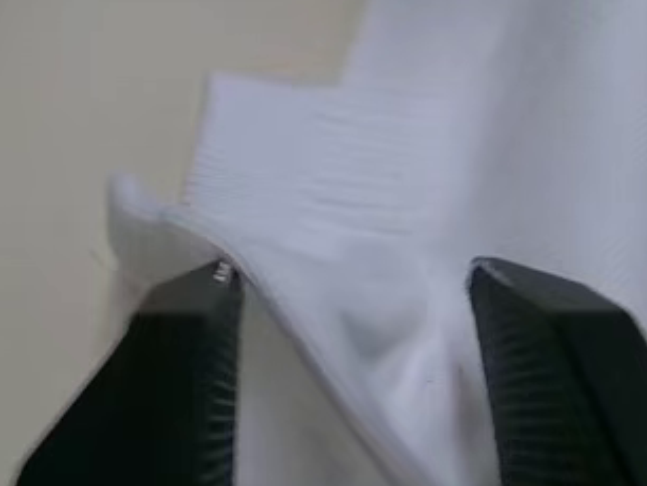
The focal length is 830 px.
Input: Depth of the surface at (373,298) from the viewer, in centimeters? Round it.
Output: 11 centimeters
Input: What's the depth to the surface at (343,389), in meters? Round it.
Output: 0.09 meters
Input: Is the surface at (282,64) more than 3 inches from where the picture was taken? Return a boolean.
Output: true
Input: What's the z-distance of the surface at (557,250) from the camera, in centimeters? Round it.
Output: 11 centimeters
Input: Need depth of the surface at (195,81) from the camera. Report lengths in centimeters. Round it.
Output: 15 centimeters
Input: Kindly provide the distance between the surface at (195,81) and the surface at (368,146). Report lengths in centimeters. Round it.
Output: 4 centimeters
